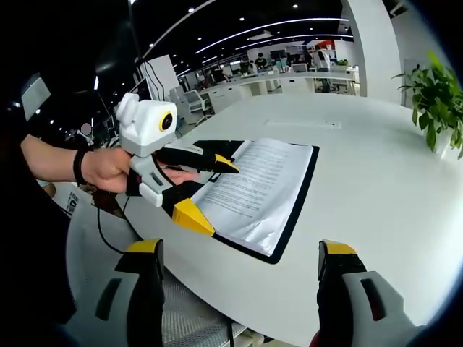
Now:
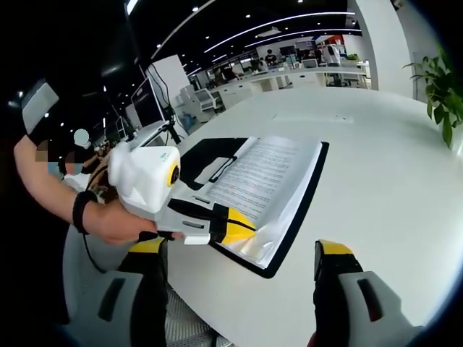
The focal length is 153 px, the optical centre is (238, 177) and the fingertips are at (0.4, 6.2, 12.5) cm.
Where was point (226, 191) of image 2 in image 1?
[227, 187]
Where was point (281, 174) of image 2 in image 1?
[276, 173]
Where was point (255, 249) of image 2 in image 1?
[259, 237]
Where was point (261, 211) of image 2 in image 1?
[261, 203]
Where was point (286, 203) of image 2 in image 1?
[284, 198]
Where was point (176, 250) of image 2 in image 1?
[179, 242]
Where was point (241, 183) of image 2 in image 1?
[241, 180]
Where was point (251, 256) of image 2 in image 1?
[257, 244]
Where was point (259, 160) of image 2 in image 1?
[255, 159]
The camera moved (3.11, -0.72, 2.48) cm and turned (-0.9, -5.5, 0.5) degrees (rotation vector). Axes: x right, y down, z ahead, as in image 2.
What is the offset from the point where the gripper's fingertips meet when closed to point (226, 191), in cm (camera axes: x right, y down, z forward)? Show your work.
In image 1: (227, 187)
Lens distortion: small
Corrected for the turn = (227, 187) rotated by (0.9, 5.5, -0.5) degrees = (242, 185)
Parallax in x = 242 − 226 = 16 px
Pixels from centre = 242 − 238 = 4 px
Depth = (focal length × move right − pixels from centre × move ahead) / parallax = (153 × 3.11 − 4 × 2.48) / 16 = (475.83 − 9.92) / 16 = 465.91 / 16 = 29.1 cm
Right of the camera = (x − centre x) × depth / focal length = (226 − 238) × 29.1 / 153 = -2.3 cm
Down from the camera = (y − centre y) × depth / focal length = (191 − 177) × 29.1 / 153 = 2.7 cm
From the fingertips = (right, down, depth) − fingertips = (-2.3, 2.7, 29.1) − (0.4, 6.2, 12.5) = (-2.7, -3.5, 16.6) cm
Would closing now pinch that exact spot? no
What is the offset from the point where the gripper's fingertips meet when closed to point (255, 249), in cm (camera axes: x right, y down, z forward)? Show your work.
In image 1: (259, 237)
Lens distortion: small
Corrected for the turn = (259, 237) rotated by (0.9, 5.5, -0.5) degrees = (275, 235)
Parallax in x = 275 − 255 = 20 px
Pixels from centre = 275 − 238 = 37 px
Depth = (focal length × move right − pixels from centre × move ahead) / parallax = (153 × 3.11 − 37 × 2.48) / 20 = (475.83 − 91.76) / 20 = 384.07 / 20 = 19.2 cm
Right of the camera ≈ 2.3 cm
Down from the camera ≈ 9.8 cm
From the fingertips = (right, down, depth) − fingertips = (2.3, 9.8, 19.2) − (0.4, 6.2, 12.5) = (1.9, 3.6, 6.7) cm
Would closing now pinch that exact spot? no
